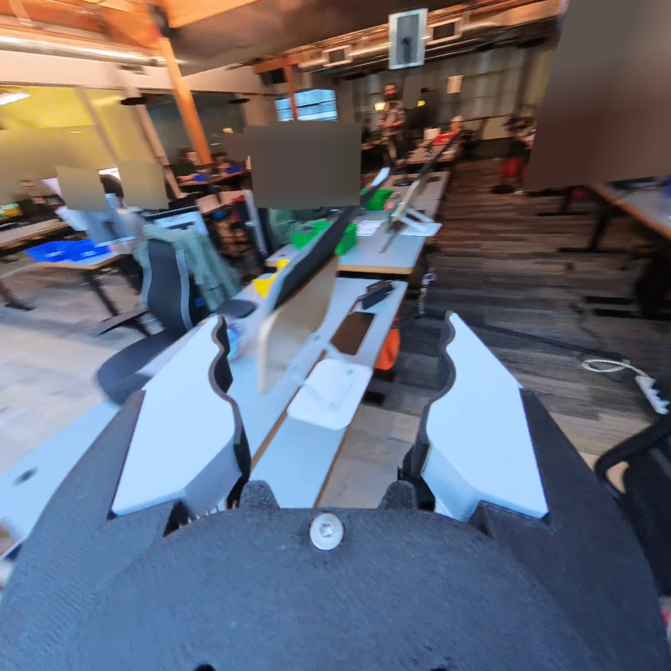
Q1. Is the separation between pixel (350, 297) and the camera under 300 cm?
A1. yes

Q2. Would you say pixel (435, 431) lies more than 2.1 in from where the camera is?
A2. yes

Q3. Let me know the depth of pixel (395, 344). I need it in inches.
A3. 71.4

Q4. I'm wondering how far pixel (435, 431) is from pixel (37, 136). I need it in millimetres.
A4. 7575

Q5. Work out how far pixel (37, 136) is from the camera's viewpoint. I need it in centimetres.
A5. 469.4

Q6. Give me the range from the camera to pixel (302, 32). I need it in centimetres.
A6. 435.1

